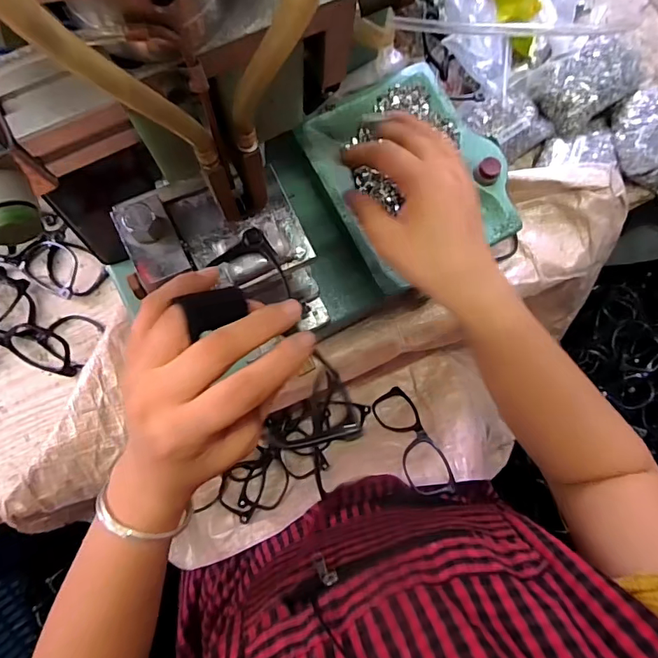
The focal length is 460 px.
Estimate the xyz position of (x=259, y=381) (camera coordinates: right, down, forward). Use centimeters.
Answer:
(-3.6, 2.7, 23.4)

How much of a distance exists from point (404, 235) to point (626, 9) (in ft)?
2.10

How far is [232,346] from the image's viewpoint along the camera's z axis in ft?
0.79

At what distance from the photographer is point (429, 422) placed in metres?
0.57

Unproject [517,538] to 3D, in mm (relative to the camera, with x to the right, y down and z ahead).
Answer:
(135, 150, 327)

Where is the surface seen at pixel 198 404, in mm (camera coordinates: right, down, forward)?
(-65, 37, 227)

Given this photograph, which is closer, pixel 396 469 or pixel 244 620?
pixel 244 620

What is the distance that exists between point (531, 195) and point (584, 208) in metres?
0.06

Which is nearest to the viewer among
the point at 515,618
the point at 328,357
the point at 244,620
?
the point at 515,618

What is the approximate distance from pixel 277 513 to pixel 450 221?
1.291ft

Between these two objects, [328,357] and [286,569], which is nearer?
[286,569]

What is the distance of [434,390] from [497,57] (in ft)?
1.30

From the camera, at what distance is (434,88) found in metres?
0.47

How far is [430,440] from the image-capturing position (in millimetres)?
540

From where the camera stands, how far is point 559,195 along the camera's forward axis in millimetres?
531

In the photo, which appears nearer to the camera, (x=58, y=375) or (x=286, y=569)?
(x=286, y=569)

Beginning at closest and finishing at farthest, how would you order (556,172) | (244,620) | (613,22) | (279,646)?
(279,646)
(244,620)
(556,172)
(613,22)

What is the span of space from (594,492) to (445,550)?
0.14 metres

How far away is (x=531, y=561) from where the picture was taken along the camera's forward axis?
0.976 ft

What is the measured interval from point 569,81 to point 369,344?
0.40m

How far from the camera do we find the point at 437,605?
0.861 ft

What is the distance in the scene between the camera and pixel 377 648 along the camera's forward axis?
26.1 cm

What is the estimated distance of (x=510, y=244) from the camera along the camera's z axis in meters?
0.51
